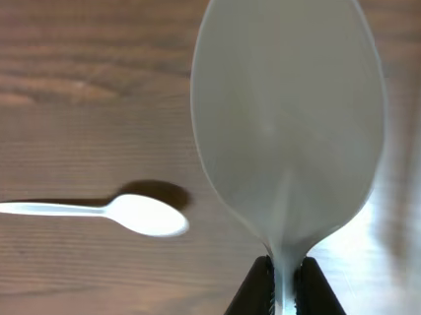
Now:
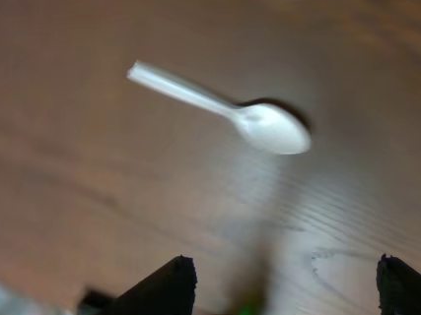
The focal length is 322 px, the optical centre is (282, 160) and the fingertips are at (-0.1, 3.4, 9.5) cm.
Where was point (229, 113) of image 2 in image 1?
[101, 213]
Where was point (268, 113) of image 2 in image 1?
[132, 205]
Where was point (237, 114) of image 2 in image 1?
[108, 212]
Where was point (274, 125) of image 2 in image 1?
[145, 214]
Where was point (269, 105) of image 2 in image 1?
[128, 195]
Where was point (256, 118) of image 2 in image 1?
[124, 211]
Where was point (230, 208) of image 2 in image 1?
[163, 292]
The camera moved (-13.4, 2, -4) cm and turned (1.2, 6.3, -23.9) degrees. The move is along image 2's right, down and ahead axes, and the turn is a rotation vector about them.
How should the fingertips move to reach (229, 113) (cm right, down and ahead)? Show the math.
Same point in image 1: (101, 213)
Lens distortion: small
With the camera's turn undone = (101, 213) rotated by (-1.2, -6.3, 23.9) degrees = (44, 132)
Shift in x = 44 − 229 = -185 px
Pixels from centre = 44 − 282 = -238 px
Depth = (focal length × move right − pixels from centre × move ahead) / shift = (322 × (-13.4) − (-238) × (-4)) / (-185) = (-4314.8 − 952) / (-185) = -5266.8 / (-185) = 28.5 cm
Right of the camera = (x − centre x) × depth / focal length = (229 − 282) × 28.5 / 322 = -4.7 cm
Down from the camera = (y − centre y) × depth / focal length = (113 − 160) × 28.5 / 322 = -4.2 cm
From the fingertips = (right, down, depth) − fingertips = (-4.7, -4.2, 28.5) − (-0.1, 3.4, 9.5) = (-4.6, -7.6, 19.0) cm
Between the fingers? no
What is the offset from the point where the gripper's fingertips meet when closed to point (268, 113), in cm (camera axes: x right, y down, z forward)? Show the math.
Same point in image 1: (132, 205)
Lens distortion: small
With the camera's turn undone = (132, 205) rotated by (-1.2, -6.3, 23.9) degrees = (80, 138)
Shift in x = 80 − 268 = -188 px
Pixels from centre = 80 − 282 = -202 px
Depth = (focal length × move right − pixels from centre × move ahead) / shift = (322 × (-13.4) − (-202) × (-4)) / (-188) = (-4314.8 − 808) / (-188) = -5122.8 / (-188) = 27.2 cm
Right of the camera = (x − centre x) × depth / focal length = (268 − 282) × 27.2 / 322 = -1.2 cm
Down from the camera = (y − centre y) × depth / focal length = (113 − 160) × 27.2 / 322 = -4.0 cm
From the fingertips = (right, down, depth) − fingertips = (-1.2, -4.0, 27.2) − (-0.1, 3.4, 9.5) = (-1.1, -7.4, 17.7) cm
Between the fingers? no
